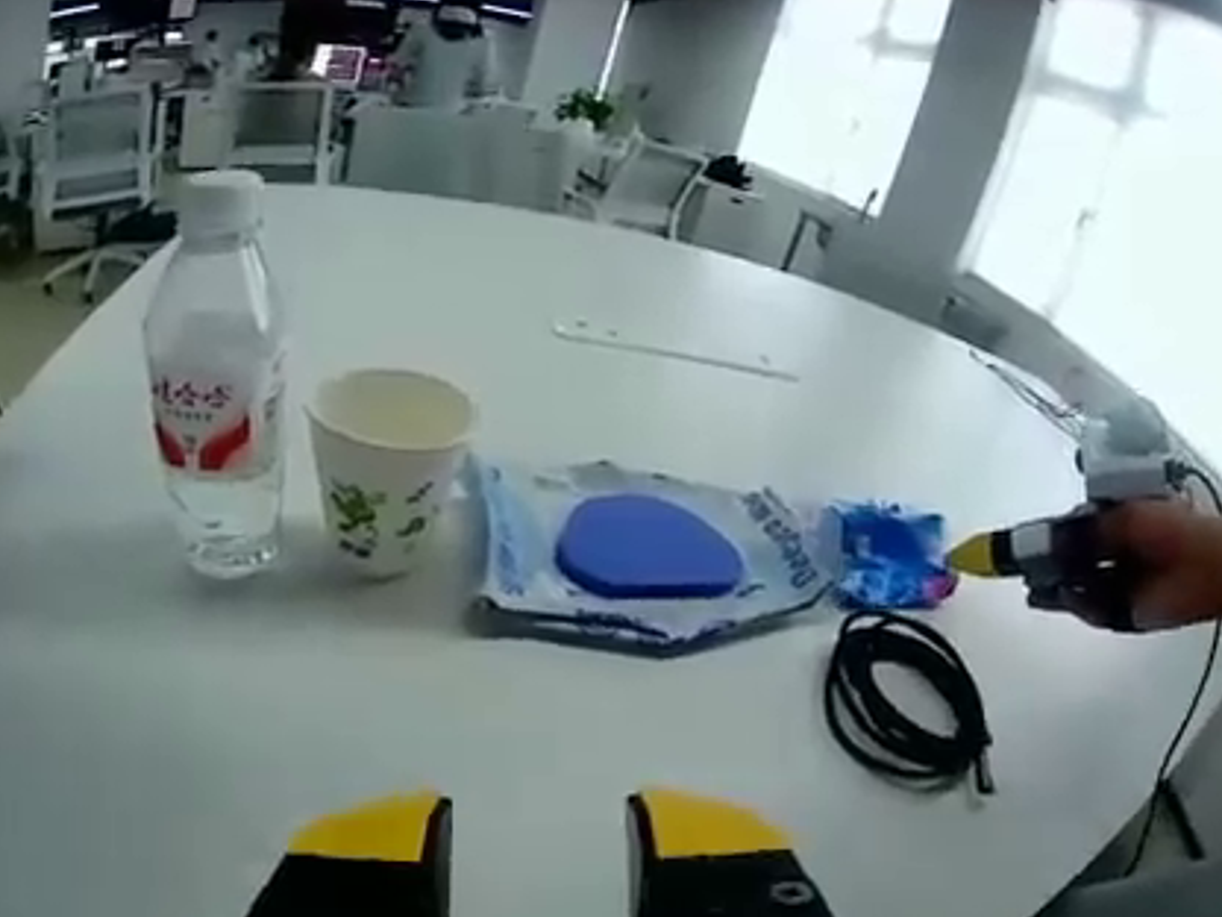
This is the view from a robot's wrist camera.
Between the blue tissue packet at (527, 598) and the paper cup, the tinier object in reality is the paper cup.
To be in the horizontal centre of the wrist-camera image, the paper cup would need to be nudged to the right.
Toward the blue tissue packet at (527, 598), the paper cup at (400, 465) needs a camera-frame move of 4.9 cm to the right, 5.7 cm down and 4.3 cm forward.
